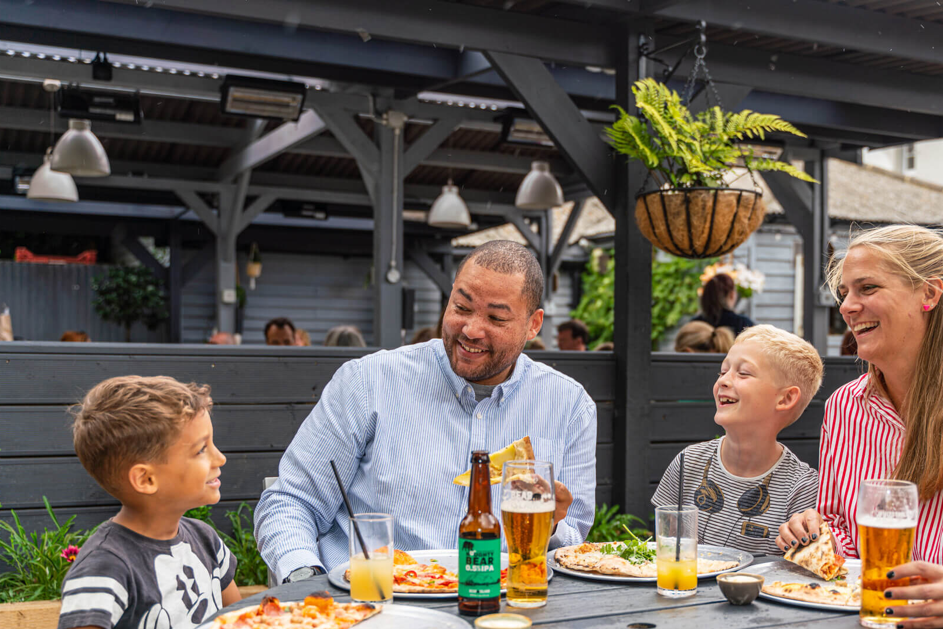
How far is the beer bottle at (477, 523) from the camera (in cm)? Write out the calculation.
Endpoints: (479, 449), (479, 615)
Real size ≈ 26.5 cm
Size in pixels = 615 − 449 = 166 px
Focal length ≈ 980 px
Depth = focal length × real size ÷ size in pixels = 980 × 26.5 ÷ 166 = 156.4 cm
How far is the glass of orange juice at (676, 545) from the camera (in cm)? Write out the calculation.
Endpoints: (676, 506), (676, 597)
Real size ≈ 16.2 cm
Size in pixels = 597 − 506 = 91 px
Depth = focal length × real size ÷ size in pixels = 980 × 16.2 ÷ 91 = 174.5 cm
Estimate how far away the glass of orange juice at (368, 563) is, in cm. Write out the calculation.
Endpoints: (371, 512), (371, 601)
Real size ≈ 14.2 cm
Size in pixels = 601 − 512 = 89 px
Depth = focal length × real size ÷ size in pixels = 980 × 14.2 ÷ 89 = 156.4 cm
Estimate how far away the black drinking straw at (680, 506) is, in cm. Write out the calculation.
Endpoints: (681, 452), (677, 561)
Real size ≈ 19.1 cm
Size in pixels = √((681 − 677)² + (561 − 452)²) = 109 px
Depth = focal length × real size ÷ size in pixels = 980 × 19.1 ÷ 109 = 171.7 cm
